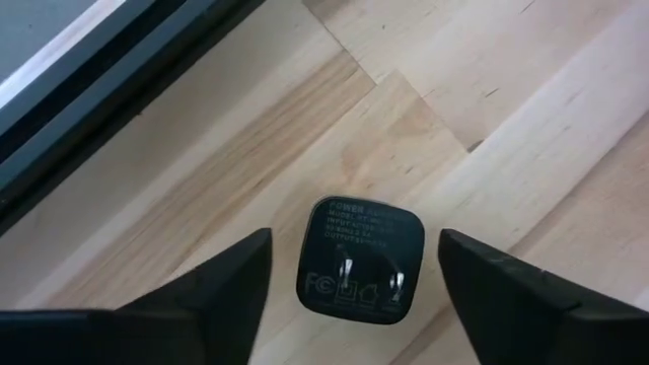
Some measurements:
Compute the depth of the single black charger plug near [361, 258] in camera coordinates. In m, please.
About 0.084 metres.
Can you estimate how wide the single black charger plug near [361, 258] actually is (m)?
About 0.032 metres.
